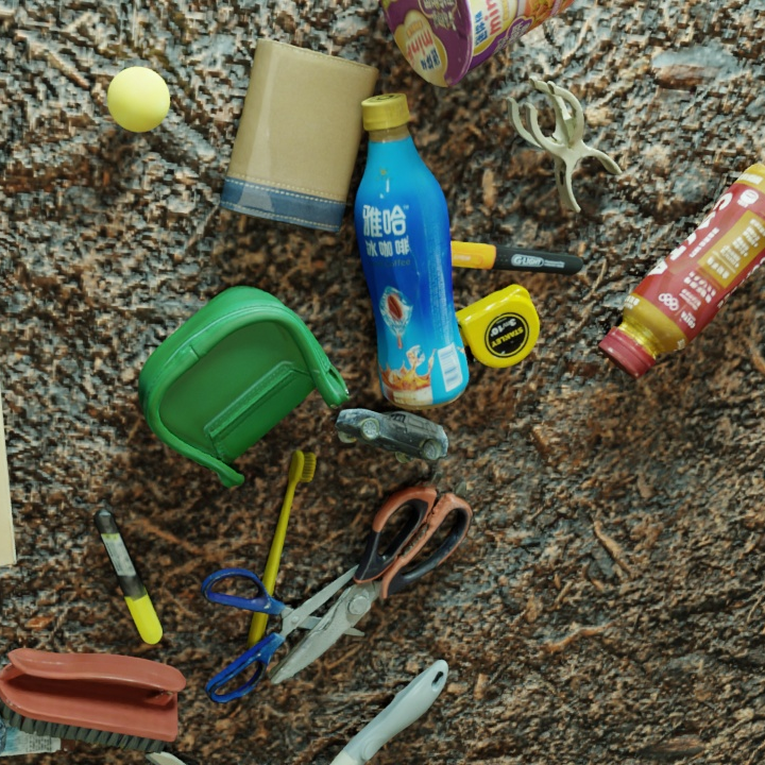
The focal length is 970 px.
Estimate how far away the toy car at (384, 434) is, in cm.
74.7
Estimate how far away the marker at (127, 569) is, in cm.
76.9
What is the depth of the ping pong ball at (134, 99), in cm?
62.7
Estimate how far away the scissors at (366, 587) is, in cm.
78.7
